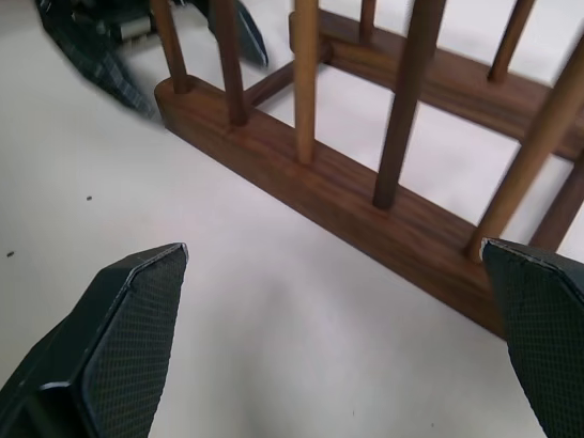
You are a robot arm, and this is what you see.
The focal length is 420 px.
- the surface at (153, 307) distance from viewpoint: 3.2in
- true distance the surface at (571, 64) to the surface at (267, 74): 6.9in
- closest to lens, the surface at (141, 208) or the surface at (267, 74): the surface at (141, 208)
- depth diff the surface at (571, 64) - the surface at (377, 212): -2.5in
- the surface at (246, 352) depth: 5.5in
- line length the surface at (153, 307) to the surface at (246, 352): 2.6in
